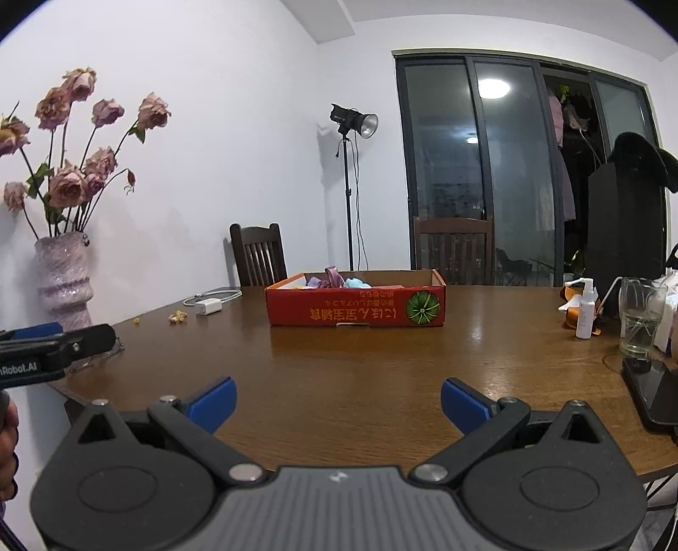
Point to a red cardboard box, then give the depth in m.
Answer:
(356, 306), 0.543 m

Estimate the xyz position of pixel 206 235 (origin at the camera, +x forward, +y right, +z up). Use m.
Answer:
(1.042, -0.482, 0.254)

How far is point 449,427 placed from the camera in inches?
9.84

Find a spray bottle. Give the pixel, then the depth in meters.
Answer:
(585, 310), 0.385 meters

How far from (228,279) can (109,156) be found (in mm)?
770

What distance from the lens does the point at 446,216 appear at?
213.2 centimetres

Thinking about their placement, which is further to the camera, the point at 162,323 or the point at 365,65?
the point at 365,65

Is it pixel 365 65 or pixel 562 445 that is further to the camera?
pixel 365 65

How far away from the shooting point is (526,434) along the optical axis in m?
0.074

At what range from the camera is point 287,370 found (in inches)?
15.55

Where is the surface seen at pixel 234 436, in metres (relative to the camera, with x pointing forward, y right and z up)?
(0.256, -0.095, -0.117)

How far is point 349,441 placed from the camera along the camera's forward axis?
0.246 meters

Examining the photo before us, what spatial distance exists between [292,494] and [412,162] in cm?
235.2

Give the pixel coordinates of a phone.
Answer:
(653, 390)

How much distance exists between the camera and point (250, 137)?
1.248 meters

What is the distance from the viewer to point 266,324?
60.8 cm

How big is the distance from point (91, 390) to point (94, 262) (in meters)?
0.449

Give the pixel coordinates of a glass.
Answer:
(638, 316)

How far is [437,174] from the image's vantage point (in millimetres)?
2080

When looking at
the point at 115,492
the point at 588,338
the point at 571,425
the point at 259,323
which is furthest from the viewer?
the point at 259,323

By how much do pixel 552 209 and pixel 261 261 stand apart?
6.697 ft
